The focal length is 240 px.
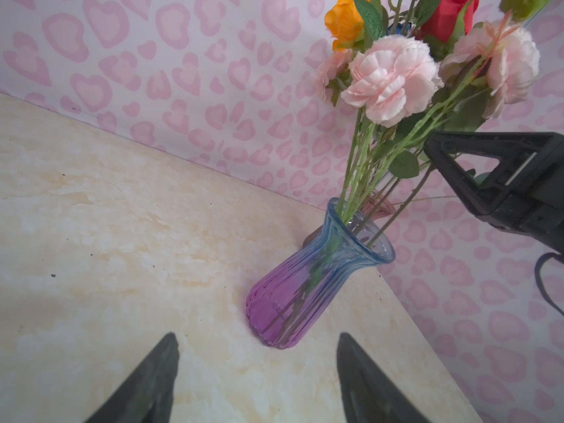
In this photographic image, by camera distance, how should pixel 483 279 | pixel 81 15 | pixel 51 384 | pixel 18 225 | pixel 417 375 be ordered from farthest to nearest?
pixel 483 279, pixel 417 375, pixel 81 15, pixel 18 225, pixel 51 384

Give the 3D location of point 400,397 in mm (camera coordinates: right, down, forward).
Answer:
(31, 46, 67)

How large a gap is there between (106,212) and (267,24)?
0.488m

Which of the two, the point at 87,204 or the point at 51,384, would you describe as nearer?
the point at 51,384

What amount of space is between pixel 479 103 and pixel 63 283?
478 mm

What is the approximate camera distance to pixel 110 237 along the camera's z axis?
1.065 ft

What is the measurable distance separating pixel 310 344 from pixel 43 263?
407 mm

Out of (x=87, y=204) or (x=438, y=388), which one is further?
(x=438, y=388)

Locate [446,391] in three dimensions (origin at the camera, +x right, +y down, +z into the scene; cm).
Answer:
(36.7, 38.1, 58.3)

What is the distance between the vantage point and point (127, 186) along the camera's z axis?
411 millimetres

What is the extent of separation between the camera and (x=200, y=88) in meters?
0.541

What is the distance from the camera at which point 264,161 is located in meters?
0.734

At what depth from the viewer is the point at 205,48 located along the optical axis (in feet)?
1.631

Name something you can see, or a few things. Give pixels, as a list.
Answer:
- purple-and-blue glass vase (295, 293)

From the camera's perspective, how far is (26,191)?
29.3 centimetres

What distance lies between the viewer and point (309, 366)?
1.287ft

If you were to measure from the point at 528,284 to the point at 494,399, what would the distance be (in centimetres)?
27.2

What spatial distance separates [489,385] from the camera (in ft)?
2.118
